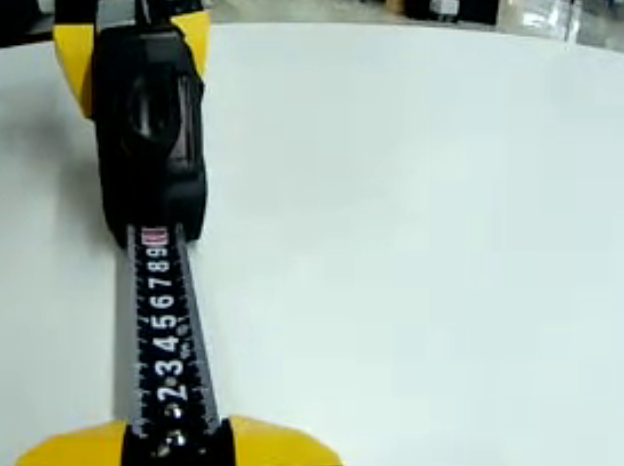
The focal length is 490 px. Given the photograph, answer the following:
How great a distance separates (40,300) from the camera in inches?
6.46

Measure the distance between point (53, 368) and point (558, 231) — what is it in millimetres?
253

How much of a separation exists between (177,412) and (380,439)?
2.49 inches

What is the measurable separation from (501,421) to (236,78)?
1.061ft

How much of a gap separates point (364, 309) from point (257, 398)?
0.06 meters

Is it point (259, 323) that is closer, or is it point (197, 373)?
point (197, 373)

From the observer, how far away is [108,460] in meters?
0.08

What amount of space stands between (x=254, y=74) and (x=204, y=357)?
306 millimetres

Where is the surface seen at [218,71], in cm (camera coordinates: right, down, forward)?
(-7.6, -13.6, 38.8)

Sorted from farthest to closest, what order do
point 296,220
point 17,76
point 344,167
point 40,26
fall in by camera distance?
1. point 40,26
2. point 17,76
3. point 344,167
4. point 296,220

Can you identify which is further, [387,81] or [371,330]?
[387,81]

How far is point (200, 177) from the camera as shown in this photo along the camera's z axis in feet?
0.61

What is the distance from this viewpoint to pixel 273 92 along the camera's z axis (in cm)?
35.9

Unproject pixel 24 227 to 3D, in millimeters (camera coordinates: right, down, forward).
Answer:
(-133, -1, 197)

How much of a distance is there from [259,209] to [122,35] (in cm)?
10.3

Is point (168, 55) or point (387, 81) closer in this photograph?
point (168, 55)

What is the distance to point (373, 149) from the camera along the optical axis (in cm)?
29.9

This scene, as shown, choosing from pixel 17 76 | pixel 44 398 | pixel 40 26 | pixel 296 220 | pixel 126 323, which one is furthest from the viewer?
pixel 40 26

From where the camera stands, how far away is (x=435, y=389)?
6.30 inches

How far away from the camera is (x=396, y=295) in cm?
19.6

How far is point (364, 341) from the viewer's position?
0.17 metres

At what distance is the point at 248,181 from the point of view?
0.826 ft

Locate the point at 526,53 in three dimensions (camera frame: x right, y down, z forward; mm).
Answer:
(319, -238, 609)
